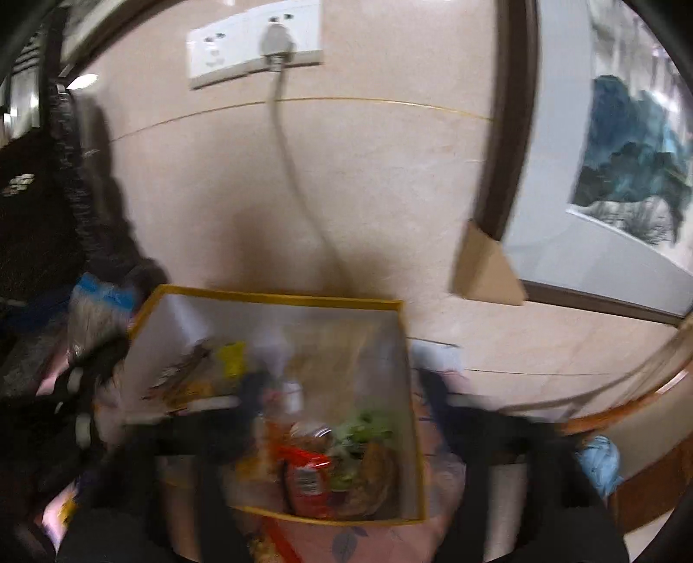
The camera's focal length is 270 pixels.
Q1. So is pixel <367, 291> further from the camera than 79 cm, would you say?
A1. No

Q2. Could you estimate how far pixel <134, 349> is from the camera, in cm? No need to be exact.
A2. 24 cm

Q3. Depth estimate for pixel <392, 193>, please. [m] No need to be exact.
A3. 0.28 m

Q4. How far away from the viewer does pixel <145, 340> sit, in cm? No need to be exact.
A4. 27 cm

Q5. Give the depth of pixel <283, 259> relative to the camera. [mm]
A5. 364 mm

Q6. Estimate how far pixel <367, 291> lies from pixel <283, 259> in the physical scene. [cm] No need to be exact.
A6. 13 cm

